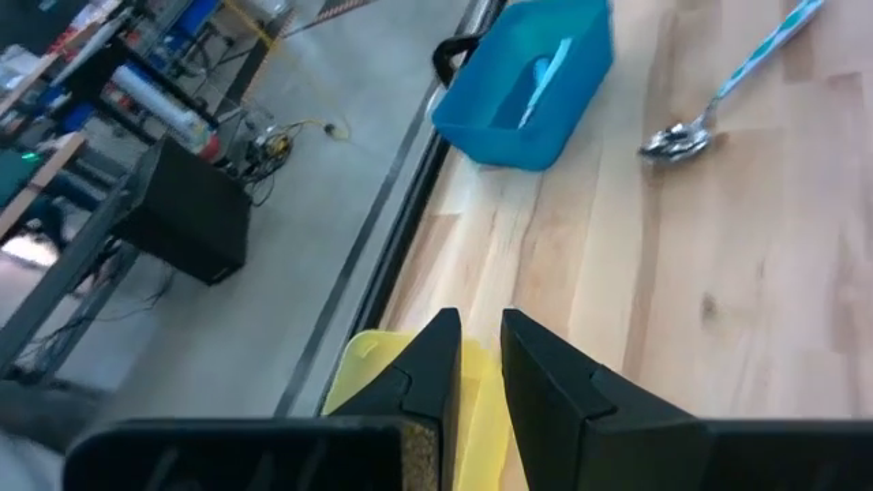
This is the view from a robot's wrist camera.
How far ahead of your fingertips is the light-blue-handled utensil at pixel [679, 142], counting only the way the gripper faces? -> 26.3 cm.
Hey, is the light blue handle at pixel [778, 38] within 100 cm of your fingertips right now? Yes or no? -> Yes.
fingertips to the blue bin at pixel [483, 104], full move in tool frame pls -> Right 3.7 cm, up 4.0 cm, forward 42.4 cm.
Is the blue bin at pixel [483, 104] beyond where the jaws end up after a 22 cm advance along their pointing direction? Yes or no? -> Yes.
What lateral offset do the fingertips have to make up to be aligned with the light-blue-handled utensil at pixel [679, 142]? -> Right 18.0 cm.
